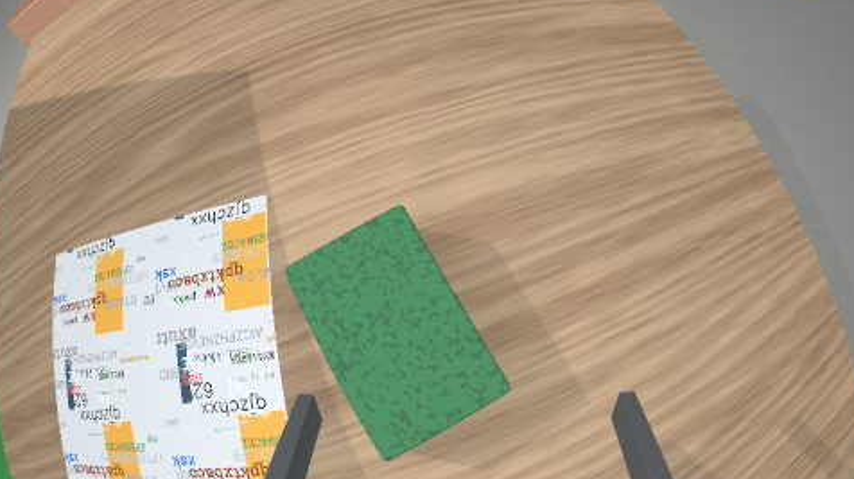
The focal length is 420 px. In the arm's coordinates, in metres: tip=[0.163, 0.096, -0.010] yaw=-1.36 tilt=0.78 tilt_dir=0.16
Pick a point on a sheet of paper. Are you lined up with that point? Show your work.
Sheet of paper: pixel (180, 409)
Where the gripper would land if it went straight down: (457, 397)
Error right in the picture ≈ -0.171 m
Error up in the picture ≈ -0.021 m
Picture right, in the arm's axes = (cos(yaw), sin(yaw)) = (cos(-1.36), sin(-1.36)) = (0.209, -0.978)
Picture up, in the arm's axes = (-sin(yaw), cos(yaw)) = (0.978, 0.209)
Move = error right × picture right + error up × picture up = -0.171 × (0.209, -0.978) + (-0.021) × (0.978, 0.209) = (-0.056, 0.163) m
Goal = tip + move = (0.163, 0.096) + (-0.056, 0.163) = (0.107, 0.259) m
Distance to move = √((-0.056)² + 0.163²) = 0.172 m
Lined up (within 0.02 m)? 0.172 ≥ 0.02, so no
